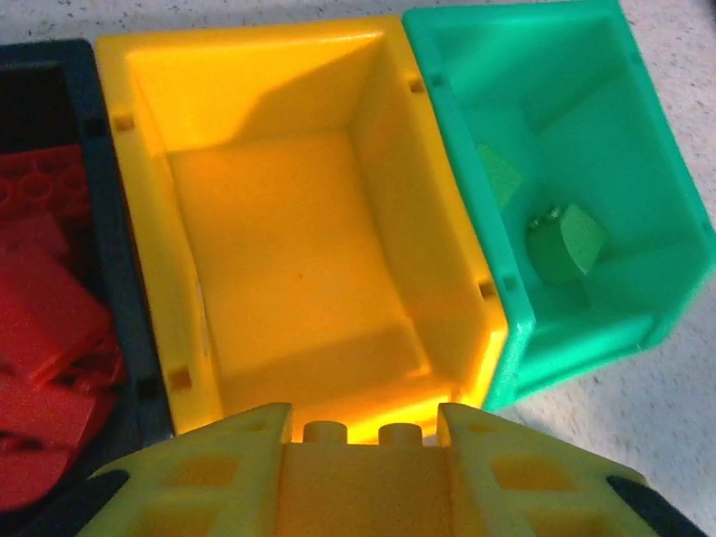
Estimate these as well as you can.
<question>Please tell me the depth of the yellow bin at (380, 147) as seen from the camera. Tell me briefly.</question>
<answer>21.3 cm.</answer>
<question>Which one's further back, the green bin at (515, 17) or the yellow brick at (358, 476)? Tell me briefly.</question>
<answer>My answer is the green bin.</answer>
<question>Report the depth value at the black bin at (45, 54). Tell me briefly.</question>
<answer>It's about 14.7 cm away.</answer>
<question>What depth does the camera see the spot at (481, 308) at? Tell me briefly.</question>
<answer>Its depth is about 16.7 cm.</answer>
